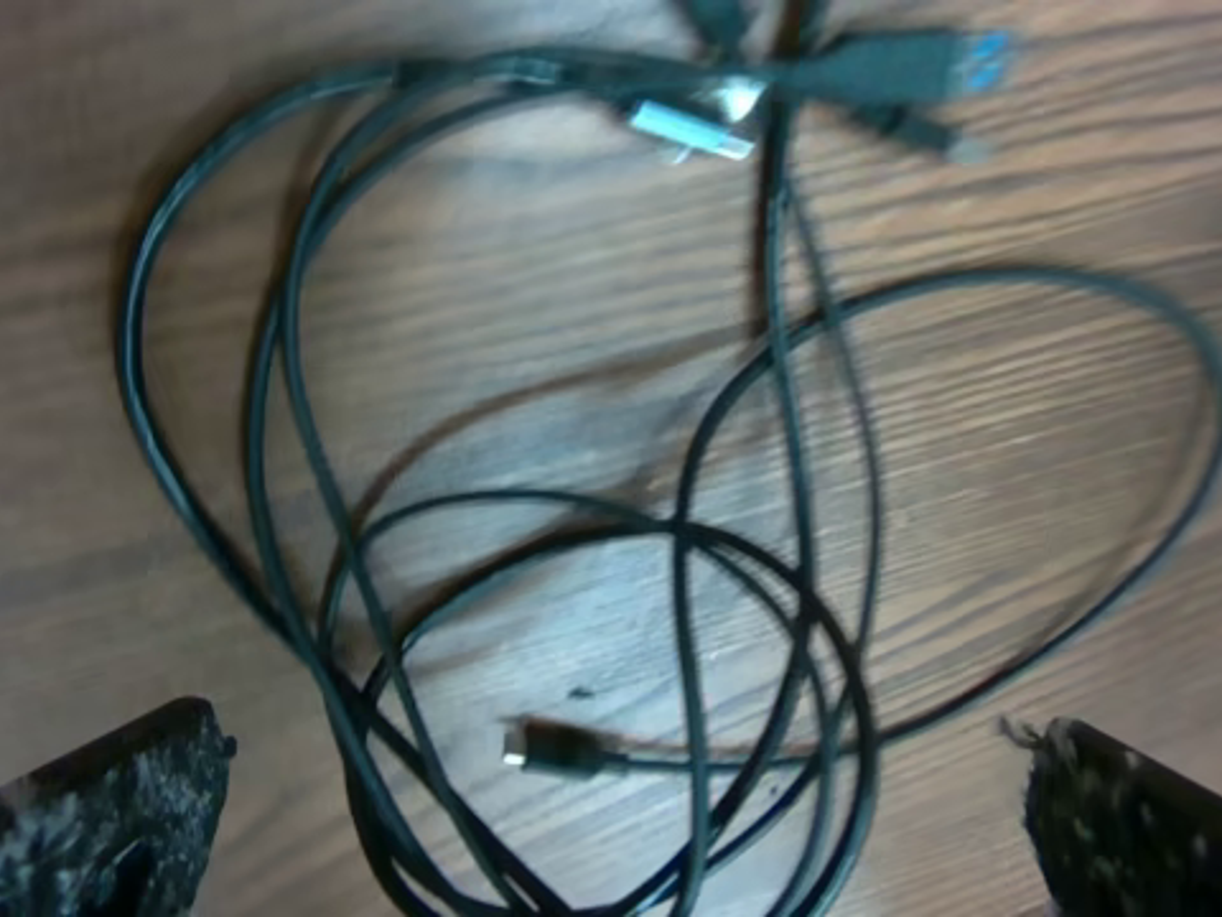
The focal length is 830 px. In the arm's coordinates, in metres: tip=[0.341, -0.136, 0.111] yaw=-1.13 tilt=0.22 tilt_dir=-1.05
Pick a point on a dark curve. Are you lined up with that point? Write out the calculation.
Dark curve: pixel (543, 75)
Spot straight below the gripper: (526, 391)
Gap right in the image: about 0.006 m
Gap up in the image: about 0.070 m
Image right, in the arm's axes = (cos(yaw), sin(yaw)) = (cos(-1.13), sin(-1.13)) = (0.427, -0.904)
Image up, in the arm's axes = (-sin(yaw), cos(yaw)) = (0.904, 0.427)
Move = gap right * image right + gap up * image up = 0.006 * (0.427, -0.904) + 0.070 * (0.904, 0.427) = (0.066, 0.024) m
New position = tip + move = (0.341, -0.136) + (0.066, 0.024) = (0.407, -0.112) m
Distance to move = sqrt(0.066^2 + 0.024^2) = 0.070 m
Lined up (within 0.02 m)? 0.070 >= 0.02, so no
